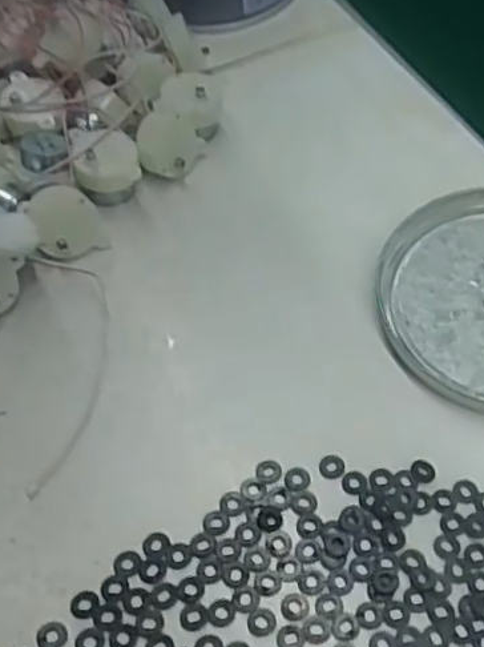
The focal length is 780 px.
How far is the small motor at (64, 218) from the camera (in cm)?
38.3
